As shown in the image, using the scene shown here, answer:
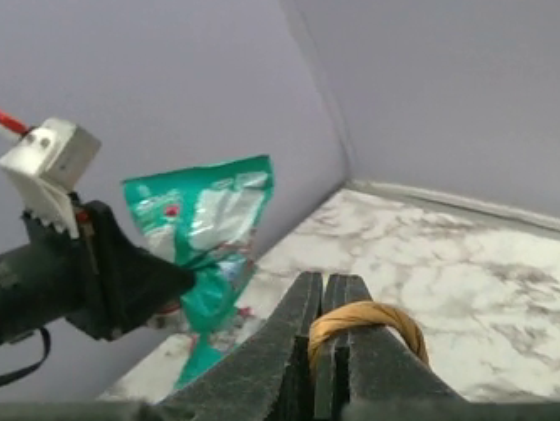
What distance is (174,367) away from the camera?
35.08 inches

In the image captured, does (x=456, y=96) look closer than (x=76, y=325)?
No

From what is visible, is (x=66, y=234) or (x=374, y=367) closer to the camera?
(x=374, y=367)

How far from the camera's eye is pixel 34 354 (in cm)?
86.4

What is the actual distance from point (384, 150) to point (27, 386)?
23.64 inches

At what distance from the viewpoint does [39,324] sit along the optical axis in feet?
1.504

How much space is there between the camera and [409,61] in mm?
887

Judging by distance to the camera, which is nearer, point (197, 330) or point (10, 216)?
point (197, 330)

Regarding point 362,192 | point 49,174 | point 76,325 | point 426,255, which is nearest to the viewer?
point 49,174

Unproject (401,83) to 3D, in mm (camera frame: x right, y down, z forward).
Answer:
(172, -180, 923)

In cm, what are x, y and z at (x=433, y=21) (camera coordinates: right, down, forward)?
(19.3, -23.8, 81.5)

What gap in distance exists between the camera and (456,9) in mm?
777

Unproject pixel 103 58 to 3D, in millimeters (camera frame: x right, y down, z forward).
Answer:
(-217, -189, 847)

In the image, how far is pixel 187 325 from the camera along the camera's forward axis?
0.593 m

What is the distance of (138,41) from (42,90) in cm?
13.8

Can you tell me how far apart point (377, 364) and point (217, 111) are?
2.936ft

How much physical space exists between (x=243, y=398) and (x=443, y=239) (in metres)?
0.856

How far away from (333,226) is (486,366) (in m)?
0.387

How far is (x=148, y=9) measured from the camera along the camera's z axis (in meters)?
0.872

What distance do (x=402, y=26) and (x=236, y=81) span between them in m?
0.257

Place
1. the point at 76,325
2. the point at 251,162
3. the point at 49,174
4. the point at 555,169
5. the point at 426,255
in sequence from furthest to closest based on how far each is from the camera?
the point at 426,255 → the point at 555,169 → the point at 251,162 → the point at 76,325 → the point at 49,174

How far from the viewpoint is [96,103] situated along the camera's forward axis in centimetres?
85.1

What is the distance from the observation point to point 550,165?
2.653 ft
